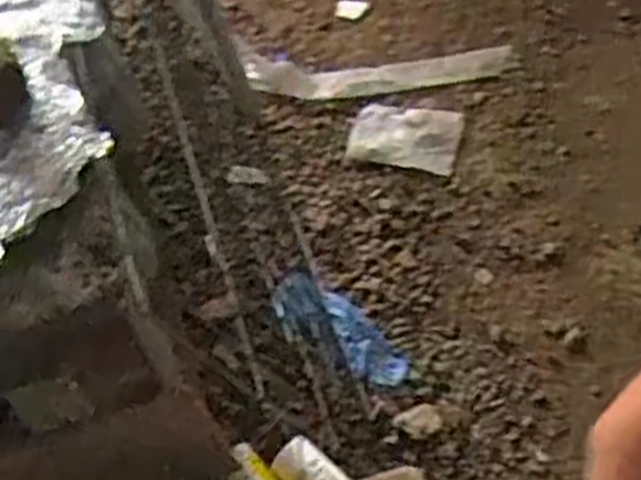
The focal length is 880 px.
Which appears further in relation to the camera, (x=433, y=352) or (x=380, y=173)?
(x=380, y=173)

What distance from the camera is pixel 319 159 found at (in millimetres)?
1672

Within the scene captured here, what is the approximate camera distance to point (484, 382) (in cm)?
145.7

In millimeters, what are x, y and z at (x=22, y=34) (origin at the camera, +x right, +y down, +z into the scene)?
(-215, -148, 620)

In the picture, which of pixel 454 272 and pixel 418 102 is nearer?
pixel 454 272

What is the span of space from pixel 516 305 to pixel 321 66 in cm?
61.5

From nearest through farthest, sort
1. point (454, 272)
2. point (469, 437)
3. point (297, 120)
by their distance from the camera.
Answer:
point (469, 437), point (454, 272), point (297, 120)

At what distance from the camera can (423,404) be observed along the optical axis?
1.428m

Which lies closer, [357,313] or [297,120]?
[357,313]

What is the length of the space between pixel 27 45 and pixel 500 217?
3.749 feet

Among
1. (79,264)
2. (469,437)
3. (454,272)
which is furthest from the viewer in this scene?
(454,272)

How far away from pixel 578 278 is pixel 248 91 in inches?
27.81

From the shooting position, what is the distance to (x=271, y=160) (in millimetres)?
1675

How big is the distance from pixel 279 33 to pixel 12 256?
140.7cm

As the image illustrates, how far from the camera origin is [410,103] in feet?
5.731

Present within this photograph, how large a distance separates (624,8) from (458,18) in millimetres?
372

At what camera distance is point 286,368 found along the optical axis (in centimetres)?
143.9

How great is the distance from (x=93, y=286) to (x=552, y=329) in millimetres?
1128

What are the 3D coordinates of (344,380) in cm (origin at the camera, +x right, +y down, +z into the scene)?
(3.7, 22.5, 143.8)

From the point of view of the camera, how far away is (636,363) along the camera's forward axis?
58.26 inches

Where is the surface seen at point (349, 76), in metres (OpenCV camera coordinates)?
(0.059, -0.328, 1.772)

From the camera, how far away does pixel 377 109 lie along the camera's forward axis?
1.739m

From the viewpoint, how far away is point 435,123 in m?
1.710
